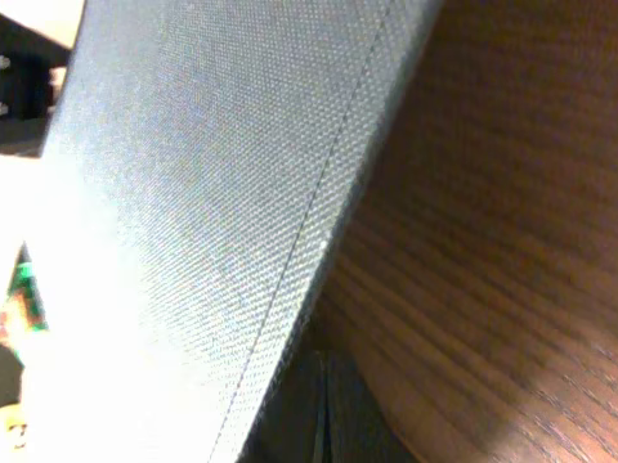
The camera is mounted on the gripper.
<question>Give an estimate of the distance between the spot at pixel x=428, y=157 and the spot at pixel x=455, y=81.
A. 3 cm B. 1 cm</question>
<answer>A</answer>
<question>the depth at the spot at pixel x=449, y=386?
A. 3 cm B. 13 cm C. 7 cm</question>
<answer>B</answer>
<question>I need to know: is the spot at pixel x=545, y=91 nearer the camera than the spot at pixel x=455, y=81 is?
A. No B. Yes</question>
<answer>B</answer>
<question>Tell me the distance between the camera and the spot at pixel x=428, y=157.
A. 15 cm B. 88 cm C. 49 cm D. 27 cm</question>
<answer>A</answer>
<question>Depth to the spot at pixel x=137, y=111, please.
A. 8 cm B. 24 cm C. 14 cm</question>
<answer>C</answer>
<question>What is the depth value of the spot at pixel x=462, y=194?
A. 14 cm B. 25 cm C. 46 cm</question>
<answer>A</answer>
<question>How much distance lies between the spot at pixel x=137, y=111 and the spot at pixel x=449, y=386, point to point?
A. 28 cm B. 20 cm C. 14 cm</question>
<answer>C</answer>
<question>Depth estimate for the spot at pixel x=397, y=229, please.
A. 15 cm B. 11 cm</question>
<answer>A</answer>
